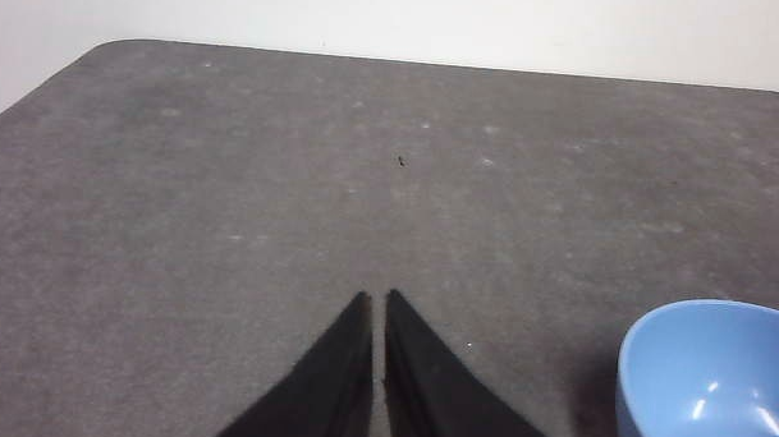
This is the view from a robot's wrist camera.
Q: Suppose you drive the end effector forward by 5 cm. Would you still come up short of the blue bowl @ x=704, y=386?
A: Yep.
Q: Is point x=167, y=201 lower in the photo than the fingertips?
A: Nope.
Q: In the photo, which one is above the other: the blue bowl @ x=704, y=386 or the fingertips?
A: The fingertips.
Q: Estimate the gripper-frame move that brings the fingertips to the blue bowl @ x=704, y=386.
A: Right 14.9 cm, down 11.7 cm, forward 11.2 cm.
